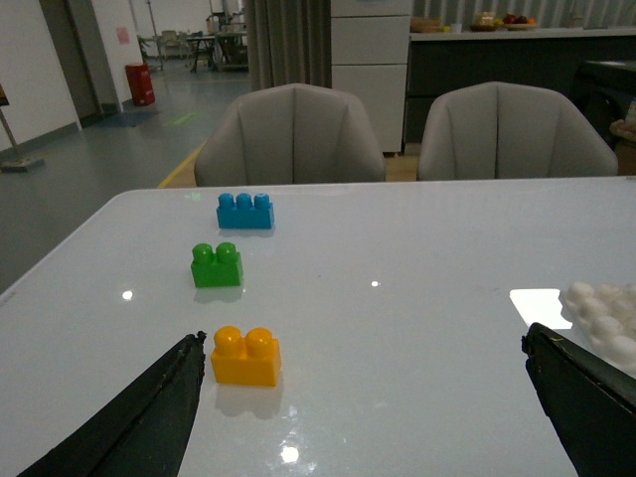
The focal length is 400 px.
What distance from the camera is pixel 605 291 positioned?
1.650 feet

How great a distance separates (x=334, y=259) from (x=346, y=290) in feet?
0.27

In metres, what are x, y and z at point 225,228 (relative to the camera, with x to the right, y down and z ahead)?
(-0.167, -0.029, 0.707)

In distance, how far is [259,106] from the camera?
3.441ft

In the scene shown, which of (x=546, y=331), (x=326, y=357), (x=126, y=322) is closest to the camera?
(x=546, y=331)

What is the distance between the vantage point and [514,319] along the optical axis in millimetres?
476

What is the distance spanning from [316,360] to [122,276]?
1.108 feet

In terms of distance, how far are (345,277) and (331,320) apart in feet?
0.32

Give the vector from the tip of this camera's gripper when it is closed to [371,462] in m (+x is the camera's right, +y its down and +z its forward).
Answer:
(0.035, 0.163, 0.232)

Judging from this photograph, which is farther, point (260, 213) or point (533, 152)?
point (533, 152)

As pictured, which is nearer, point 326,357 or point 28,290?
point 326,357

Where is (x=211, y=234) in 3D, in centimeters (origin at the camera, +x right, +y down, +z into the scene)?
(-18.9, -1.8, 69.7)

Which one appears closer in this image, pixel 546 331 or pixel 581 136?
pixel 546 331

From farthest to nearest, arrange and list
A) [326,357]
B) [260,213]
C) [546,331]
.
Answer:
[260,213]
[326,357]
[546,331]

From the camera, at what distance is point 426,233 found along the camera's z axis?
0.68 metres

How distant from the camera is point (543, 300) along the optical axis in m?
0.50

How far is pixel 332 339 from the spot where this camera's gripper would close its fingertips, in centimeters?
37.0

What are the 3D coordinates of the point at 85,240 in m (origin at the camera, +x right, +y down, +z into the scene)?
(-0.410, -0.006, 0.694)

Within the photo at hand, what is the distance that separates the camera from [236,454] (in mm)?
342

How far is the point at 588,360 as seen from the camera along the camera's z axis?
82 mm

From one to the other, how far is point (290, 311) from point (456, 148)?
0.73 metres

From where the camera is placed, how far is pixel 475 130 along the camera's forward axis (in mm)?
1024

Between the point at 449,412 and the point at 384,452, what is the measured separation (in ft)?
0.25

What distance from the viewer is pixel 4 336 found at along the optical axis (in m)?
0.49

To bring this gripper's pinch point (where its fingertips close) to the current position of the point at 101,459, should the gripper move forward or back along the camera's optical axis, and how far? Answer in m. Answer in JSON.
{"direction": "back", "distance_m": 0.039}

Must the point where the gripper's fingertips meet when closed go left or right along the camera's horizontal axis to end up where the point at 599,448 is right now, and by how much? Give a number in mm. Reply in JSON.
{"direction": "right", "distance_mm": 46}

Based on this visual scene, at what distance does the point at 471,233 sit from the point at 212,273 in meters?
0.43
